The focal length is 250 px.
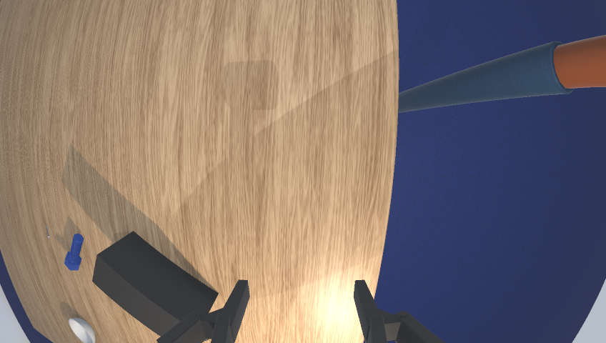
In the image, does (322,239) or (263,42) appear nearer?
(263,42)

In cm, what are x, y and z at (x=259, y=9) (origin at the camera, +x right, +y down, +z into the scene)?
(-5.1, -19.2, 25.7)

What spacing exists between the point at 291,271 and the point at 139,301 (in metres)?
0.20

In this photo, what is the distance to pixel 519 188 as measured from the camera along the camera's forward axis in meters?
1.20

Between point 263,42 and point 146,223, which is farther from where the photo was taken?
point 146,223

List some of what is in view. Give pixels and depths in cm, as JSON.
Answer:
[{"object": "bolt", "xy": [73, 256], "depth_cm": 29.9}, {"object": "bowl", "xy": [81, 331], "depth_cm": 35.2}, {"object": "block", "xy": [149, 284], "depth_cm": 25.1}]

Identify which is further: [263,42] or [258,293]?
[258,293]

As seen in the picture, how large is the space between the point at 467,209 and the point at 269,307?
134.2cm

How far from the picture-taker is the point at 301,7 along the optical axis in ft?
0.84

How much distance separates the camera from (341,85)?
0.889ft

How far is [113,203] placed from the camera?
0.993 feet

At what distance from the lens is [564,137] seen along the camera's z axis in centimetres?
113.1

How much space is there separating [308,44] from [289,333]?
0.40m

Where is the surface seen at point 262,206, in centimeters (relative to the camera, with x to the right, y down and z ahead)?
(-4.8, 4.2, 29.6)

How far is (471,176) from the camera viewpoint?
119.9cm

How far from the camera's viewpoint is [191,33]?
0.861ft

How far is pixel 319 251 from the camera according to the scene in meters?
0.30

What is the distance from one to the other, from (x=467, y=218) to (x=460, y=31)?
1.06m
